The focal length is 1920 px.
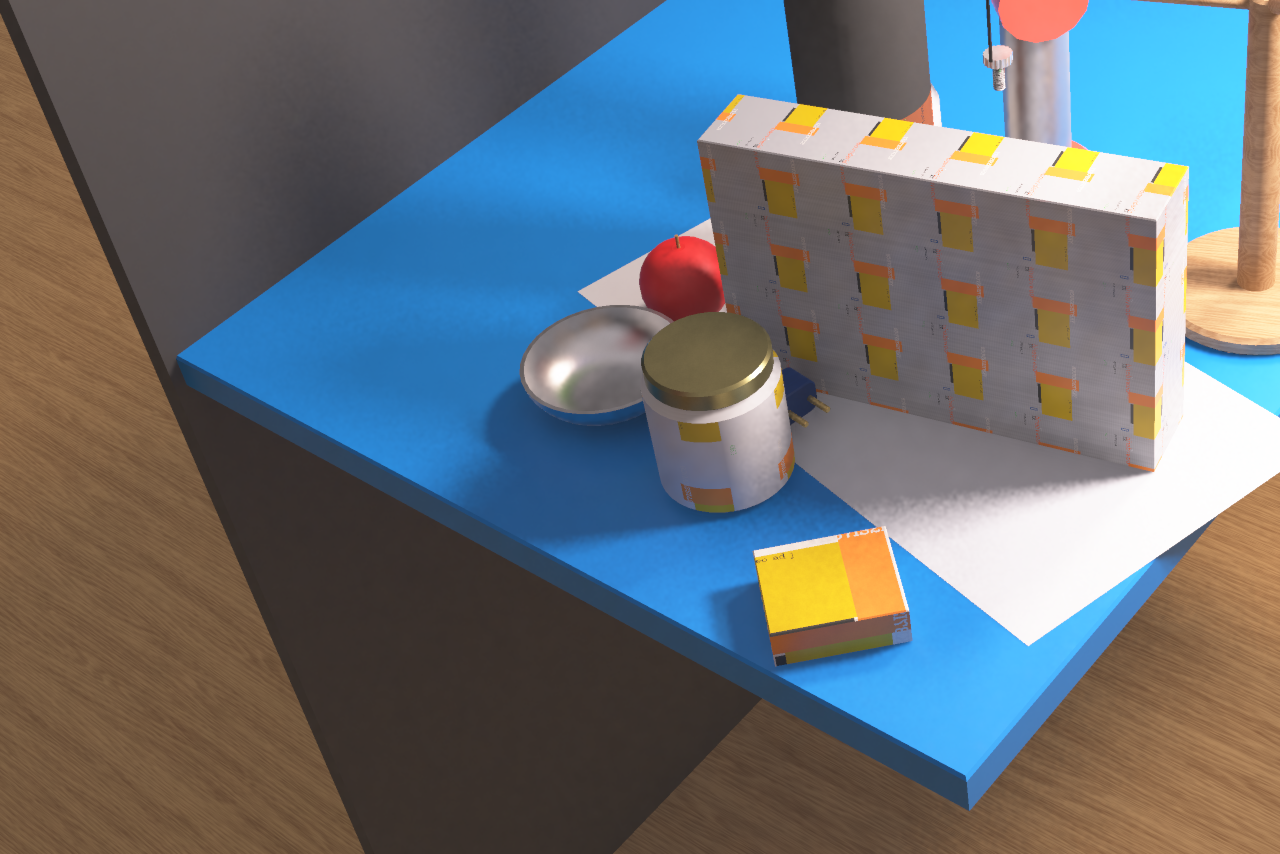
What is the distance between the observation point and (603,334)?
4.420 feet

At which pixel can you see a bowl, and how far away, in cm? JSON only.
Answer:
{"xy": [591, 364], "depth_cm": 134.2}

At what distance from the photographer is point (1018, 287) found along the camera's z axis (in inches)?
44.74

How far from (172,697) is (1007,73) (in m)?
1.537

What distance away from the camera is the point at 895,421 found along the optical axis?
125.2cm

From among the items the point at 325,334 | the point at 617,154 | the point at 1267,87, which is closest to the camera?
the point at 1267,87

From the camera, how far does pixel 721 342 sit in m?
1.181

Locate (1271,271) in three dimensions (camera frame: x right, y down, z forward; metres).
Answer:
(0.413, -0.102, 1.259)

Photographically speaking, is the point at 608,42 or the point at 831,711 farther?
the point at 608,42

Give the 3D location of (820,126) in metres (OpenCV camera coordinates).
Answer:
(0.111, -0.184, 1.180)

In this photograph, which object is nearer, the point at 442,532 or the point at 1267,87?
the point at 1267,87

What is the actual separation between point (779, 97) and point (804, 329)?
0.377 meters

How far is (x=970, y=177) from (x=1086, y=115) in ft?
1.328

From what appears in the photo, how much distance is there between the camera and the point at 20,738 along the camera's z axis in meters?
2.448

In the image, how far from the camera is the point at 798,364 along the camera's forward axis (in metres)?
1.278

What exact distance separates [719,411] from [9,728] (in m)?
1.611

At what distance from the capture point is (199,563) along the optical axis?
8.661 feet

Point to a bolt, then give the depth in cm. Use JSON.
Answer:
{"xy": [998, 64], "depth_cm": 124.5}

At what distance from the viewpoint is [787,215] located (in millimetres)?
1194
